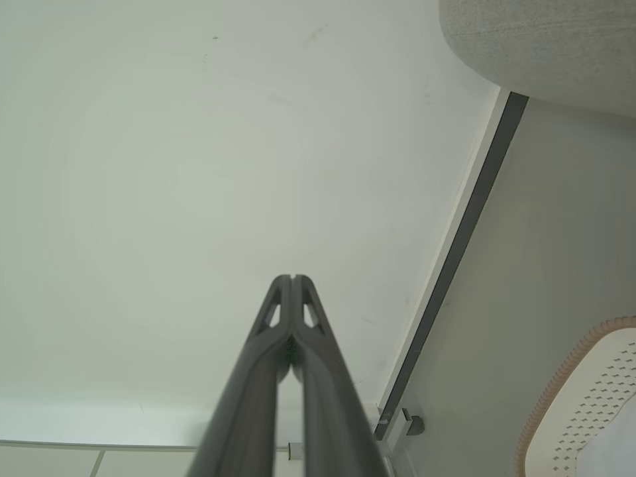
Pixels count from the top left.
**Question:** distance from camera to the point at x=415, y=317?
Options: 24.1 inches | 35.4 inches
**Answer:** 35.4 inches

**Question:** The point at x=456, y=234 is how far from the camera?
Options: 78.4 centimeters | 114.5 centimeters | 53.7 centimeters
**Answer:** 78.4 centimeters

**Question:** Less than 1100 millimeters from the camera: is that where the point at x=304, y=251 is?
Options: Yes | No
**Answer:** Yes

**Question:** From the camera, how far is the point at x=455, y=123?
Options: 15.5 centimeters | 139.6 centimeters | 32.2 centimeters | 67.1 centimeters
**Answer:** 67.1 centimeters

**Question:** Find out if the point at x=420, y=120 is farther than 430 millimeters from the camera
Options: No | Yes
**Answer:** Yes

